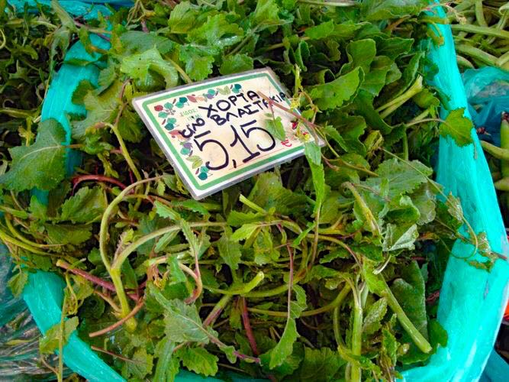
### Sanity check: how long is the price tag card really, in inches?
I make the price tag card about 5.3 inches.

### The green leaf located at (412,296) — depth, in inches?
Maybe 24.7 inches.

### What's the distance to the green stem located at (154,235) from the camera position, in inches?
22.0 inches, roughly.

